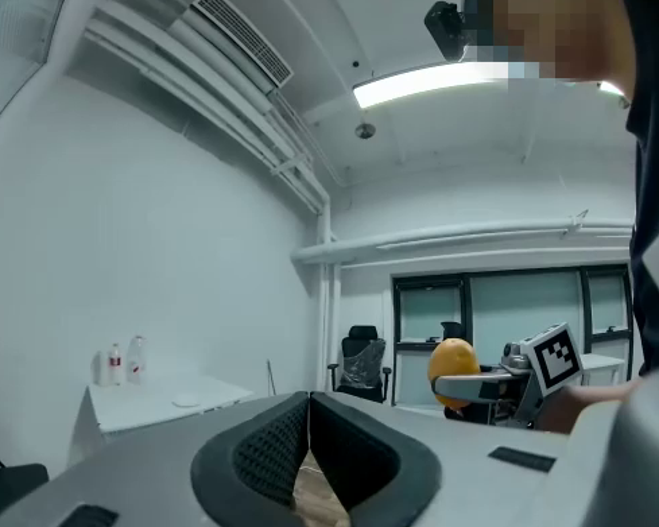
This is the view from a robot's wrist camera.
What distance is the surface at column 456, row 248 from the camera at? ~7.8 ft
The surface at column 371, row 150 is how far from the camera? ~8.7 ft
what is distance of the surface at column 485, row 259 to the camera ~7.4 ft
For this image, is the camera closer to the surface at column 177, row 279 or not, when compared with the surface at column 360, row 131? Yes
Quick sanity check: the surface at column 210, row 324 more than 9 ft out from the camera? No
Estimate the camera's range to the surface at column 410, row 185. ~8.6 ft
